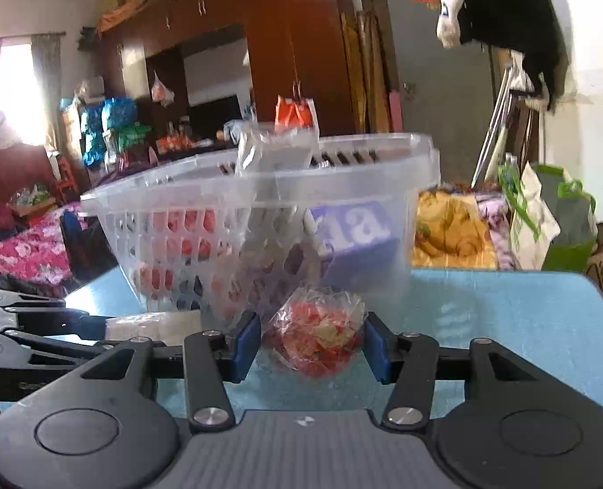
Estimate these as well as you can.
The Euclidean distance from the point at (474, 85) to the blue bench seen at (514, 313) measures 2.53 m.
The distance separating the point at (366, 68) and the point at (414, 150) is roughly 2.44 m.
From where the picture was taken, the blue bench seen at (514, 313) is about 0.21 m away.
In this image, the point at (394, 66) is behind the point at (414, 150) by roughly 1.98 m.
